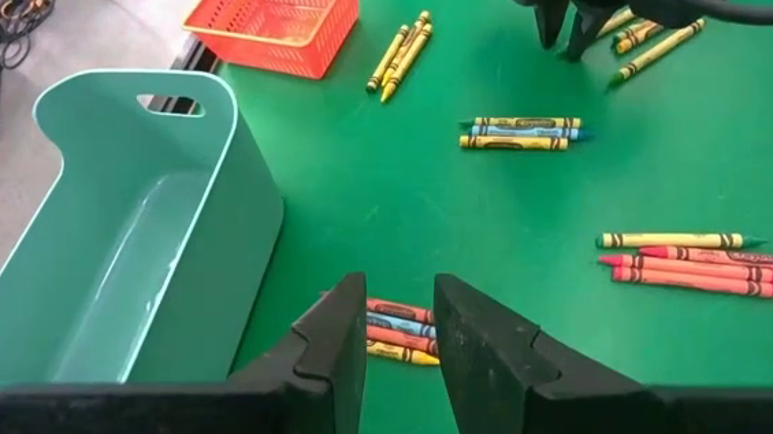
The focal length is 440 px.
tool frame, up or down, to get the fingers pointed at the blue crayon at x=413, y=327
Down
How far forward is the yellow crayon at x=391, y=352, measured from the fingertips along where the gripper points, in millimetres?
About 147 millimetres
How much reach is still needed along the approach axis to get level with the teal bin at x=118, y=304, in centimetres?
About 22.2 centimetres
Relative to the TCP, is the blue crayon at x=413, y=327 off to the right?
Yes
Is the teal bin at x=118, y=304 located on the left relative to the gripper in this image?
Yes
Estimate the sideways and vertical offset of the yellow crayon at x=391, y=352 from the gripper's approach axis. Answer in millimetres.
Right: 10 millimetres and down: 130 millimetres
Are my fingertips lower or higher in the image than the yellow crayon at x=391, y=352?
Higher
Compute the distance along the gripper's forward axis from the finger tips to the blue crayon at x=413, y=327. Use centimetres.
About 15.7 centimetres
